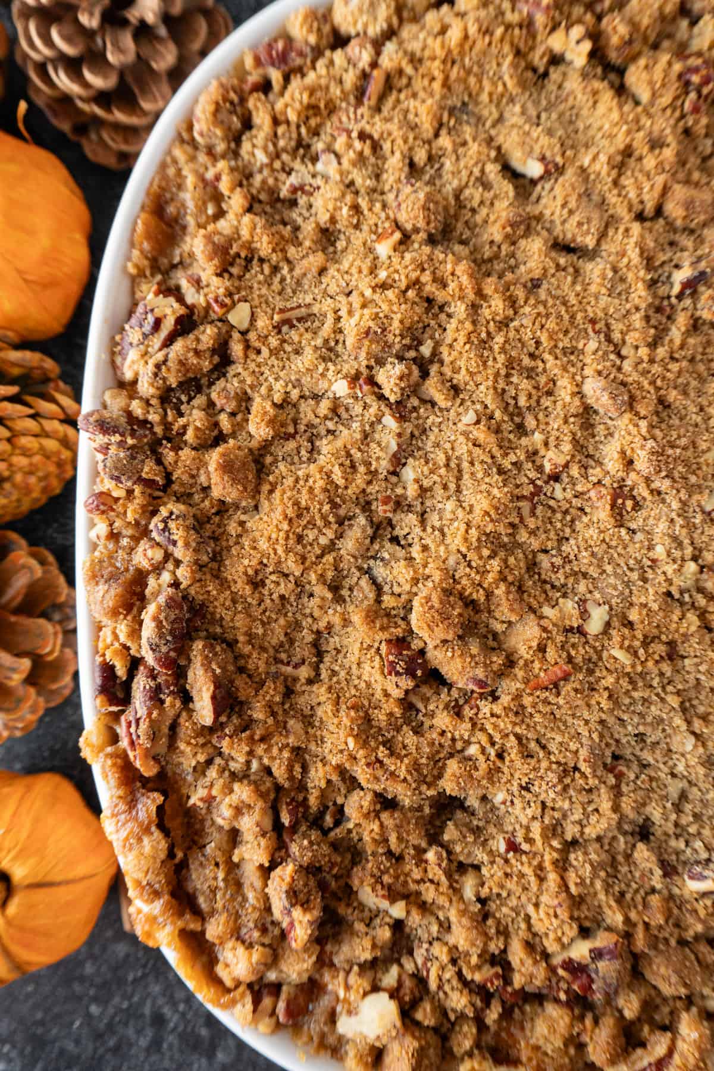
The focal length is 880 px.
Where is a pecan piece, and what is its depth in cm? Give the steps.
Location: (149, 717)
Edges: (141, 772), (152, 666)
Apparent size = √((152 - 141)² + (772 - 666)²) = 107 px
Real size ≈ 2.6 cm
Distance from the camera = focal length × real size / apparent size = 880 × 2.6 / 107 = 21.4 cm
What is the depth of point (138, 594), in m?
0.221
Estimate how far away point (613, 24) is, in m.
0.219
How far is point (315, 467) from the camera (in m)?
0.219
